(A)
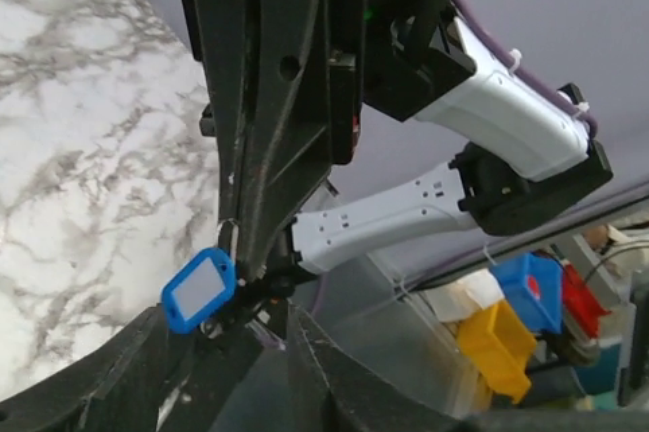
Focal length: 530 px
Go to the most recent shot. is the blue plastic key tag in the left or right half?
left
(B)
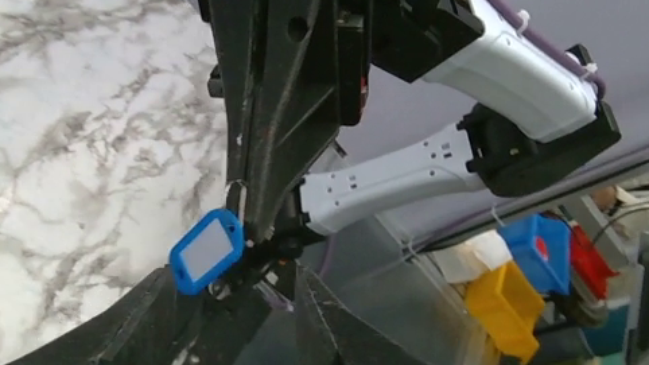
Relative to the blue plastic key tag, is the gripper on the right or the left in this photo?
right
